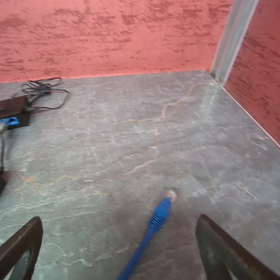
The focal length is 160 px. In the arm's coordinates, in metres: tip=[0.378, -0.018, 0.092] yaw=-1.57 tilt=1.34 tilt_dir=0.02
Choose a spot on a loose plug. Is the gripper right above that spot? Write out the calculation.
Loose plug: at (164, 205)
Going straight down, the gripper lands at: (122, 264)
Error right in the picture: about 0.049 m
Error up in the picture: about 0.046 m
Picture right, in the arm's axes = (cos(yaw), sin(yaw)) = (cos(-1.57), sin(-1.57)) = (0.001, -1.000)
Picture up, in the arm's axes = (-sin(yaw), cos(yaw)) = (1.000, 0.001)
Move = error right * picture right + error up * picture up = 0.049 * (0.001, -1.000) + 0.046 * (1.000, 0.001) = (0.046, -0.049) m
Goal = tip + move = (0.378, -0.018) + (0.046, -0.049) = (0.424, -0.067) m
Length of the move = sqrt(0.046^2 + (-0.049)^2) = 0.067 m
Lined up (within 0.02 m)? 0.067 >= 0.02, so no
